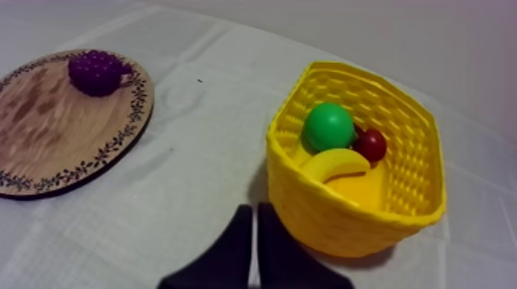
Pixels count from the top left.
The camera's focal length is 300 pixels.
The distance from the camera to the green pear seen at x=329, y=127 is 35 cm.
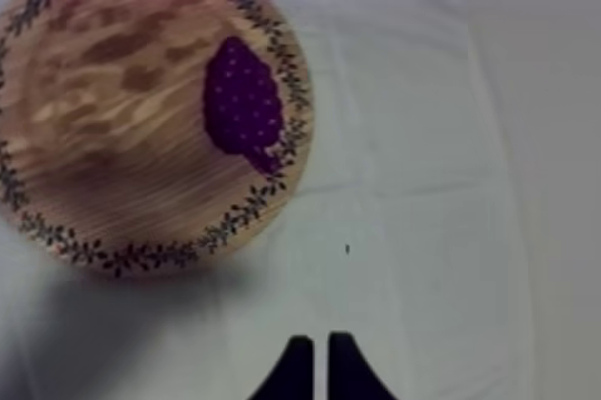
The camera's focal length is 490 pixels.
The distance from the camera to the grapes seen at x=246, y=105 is 37 cm.
